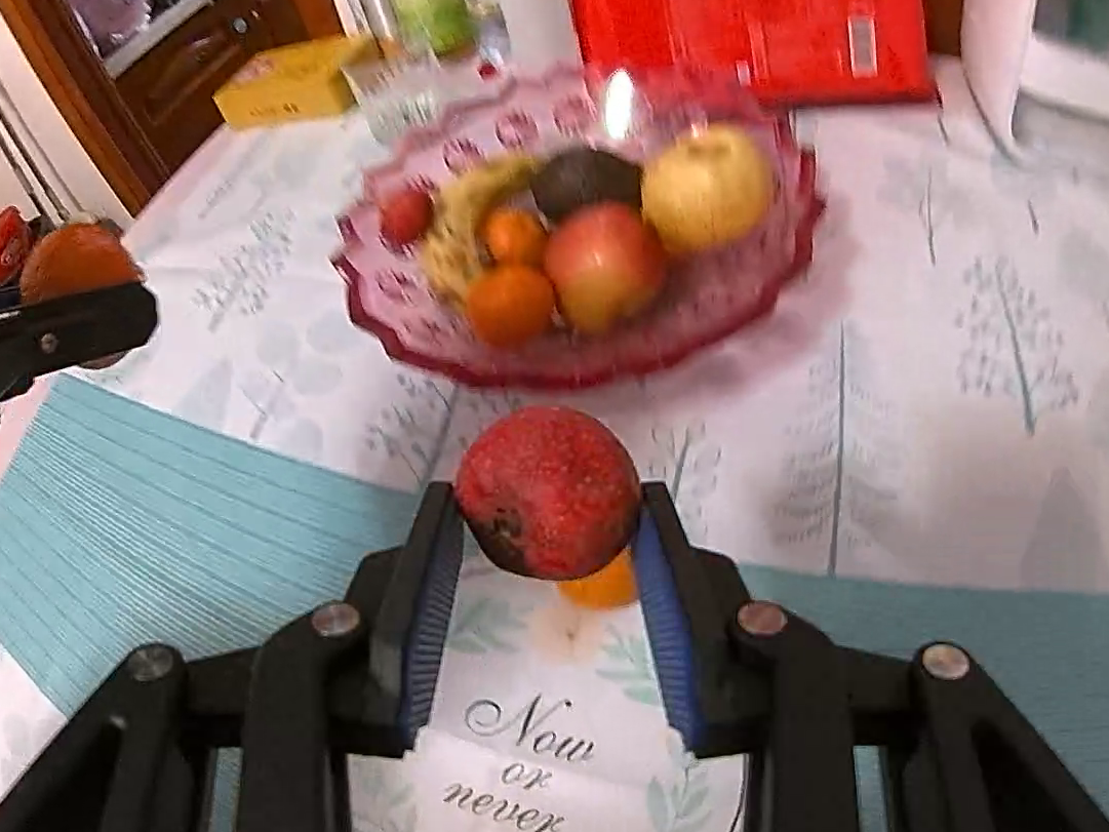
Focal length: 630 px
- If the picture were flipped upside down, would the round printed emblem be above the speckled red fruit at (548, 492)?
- yes
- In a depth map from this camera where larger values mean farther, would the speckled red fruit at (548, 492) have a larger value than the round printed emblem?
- no
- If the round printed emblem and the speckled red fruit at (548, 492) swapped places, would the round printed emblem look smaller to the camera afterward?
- no
